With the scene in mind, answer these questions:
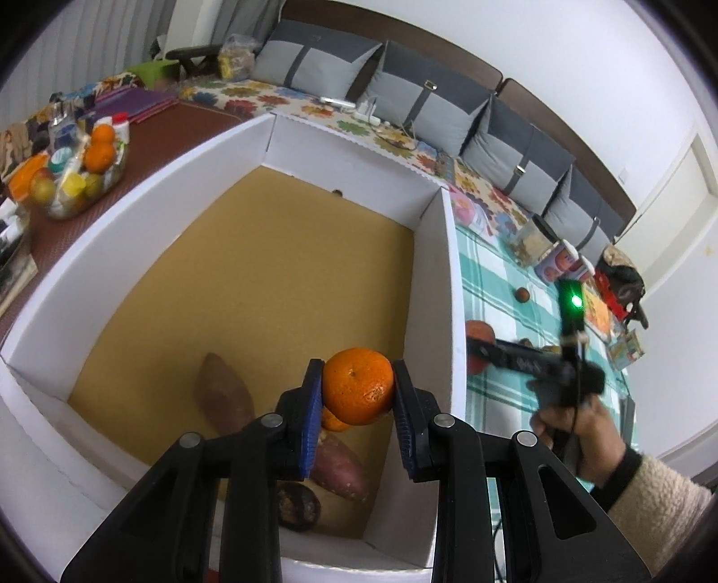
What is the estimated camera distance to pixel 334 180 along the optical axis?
1.404 feet

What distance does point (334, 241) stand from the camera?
1.225ft

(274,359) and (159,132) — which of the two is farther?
(159,132)

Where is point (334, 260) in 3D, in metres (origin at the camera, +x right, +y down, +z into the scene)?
(-0.027, -0.047, 0.353)

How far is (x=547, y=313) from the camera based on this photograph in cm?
51.7

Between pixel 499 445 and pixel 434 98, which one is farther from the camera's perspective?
pixel 434 98

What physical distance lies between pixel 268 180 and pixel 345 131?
2.091 ft

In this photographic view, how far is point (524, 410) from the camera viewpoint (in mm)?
328

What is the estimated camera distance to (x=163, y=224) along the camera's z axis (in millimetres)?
234

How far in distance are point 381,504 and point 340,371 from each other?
172 millimetres

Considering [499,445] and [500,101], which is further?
[500,101]

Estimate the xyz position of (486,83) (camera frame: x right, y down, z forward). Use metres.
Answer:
(0.678, -1.103, 0.997)

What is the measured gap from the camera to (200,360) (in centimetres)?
21.6

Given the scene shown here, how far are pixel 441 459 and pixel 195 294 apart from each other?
0.872 ft

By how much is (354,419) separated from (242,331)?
0.185m

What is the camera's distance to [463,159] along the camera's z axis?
1187 mm

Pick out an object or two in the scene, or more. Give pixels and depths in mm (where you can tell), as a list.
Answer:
- apple (479, 332)
- dark round fruit (298, 506): 157 mm
- white box (161, 202): 212 mm

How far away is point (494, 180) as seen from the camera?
116.8 cm
